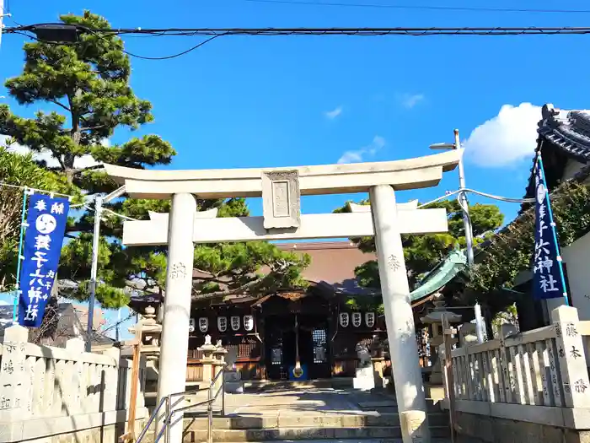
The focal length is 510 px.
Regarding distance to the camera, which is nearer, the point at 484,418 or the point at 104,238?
the point at 484,418

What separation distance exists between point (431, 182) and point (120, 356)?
720 cm

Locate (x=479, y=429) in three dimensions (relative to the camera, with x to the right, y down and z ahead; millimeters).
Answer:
(3039, 3436, 8391)

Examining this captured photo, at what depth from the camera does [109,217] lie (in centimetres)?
1496

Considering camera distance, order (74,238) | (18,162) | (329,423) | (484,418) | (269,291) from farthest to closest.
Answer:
1. (269,291)
2. (74,238)
3. (18,162)
4. (329,423)
5. (484,418)

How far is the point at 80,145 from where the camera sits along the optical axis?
15.9m

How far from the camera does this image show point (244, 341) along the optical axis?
25156mm

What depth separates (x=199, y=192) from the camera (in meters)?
9.47

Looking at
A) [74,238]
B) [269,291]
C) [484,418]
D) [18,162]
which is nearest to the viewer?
[484,418]

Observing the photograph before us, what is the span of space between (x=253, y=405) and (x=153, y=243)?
6288 mm

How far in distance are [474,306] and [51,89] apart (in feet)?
45.4

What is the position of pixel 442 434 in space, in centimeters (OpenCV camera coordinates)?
(271, 391, 935)

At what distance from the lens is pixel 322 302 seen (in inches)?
997

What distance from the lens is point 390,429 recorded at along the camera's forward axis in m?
9.31

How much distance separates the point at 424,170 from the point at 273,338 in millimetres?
18419

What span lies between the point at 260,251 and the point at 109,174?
8072 mm

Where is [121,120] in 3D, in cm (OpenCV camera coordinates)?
(-561, -328, 1647)

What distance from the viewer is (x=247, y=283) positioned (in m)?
18.4

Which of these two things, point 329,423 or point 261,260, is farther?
point 261,260

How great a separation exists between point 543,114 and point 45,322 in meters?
15.2

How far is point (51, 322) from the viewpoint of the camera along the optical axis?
13.9m

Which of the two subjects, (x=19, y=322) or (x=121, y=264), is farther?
(x=121, y=264)

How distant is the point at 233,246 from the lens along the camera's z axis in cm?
1672
